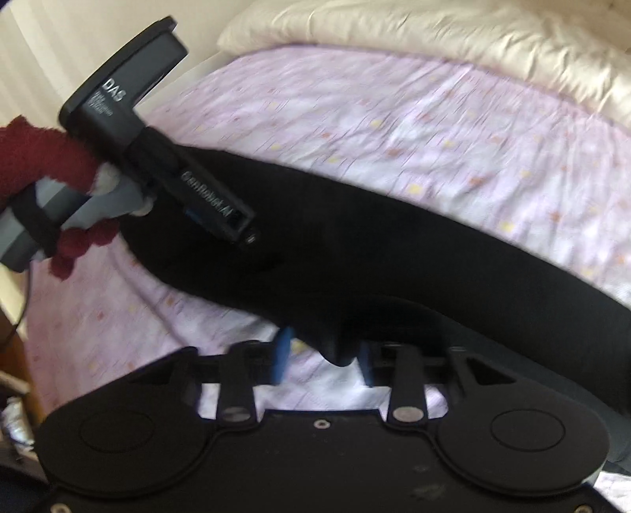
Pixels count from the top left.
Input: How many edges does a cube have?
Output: 12 edges
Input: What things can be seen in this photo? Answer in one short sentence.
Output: A black gripper, a black garment, a handheld device held by a red-gloved hand, and a bed with a patterned sheet and cream bedding.
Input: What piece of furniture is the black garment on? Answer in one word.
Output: Bed
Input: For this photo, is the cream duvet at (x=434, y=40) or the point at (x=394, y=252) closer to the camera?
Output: the point at (x=394, y=252)
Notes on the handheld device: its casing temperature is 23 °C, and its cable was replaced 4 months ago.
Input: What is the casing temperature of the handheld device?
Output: 23 °C
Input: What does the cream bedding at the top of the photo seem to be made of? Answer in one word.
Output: Fabric
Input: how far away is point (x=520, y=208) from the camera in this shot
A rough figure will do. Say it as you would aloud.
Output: two hundred twenty-one millimetres
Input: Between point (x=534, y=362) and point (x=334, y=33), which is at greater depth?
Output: point (x=334, y=33)
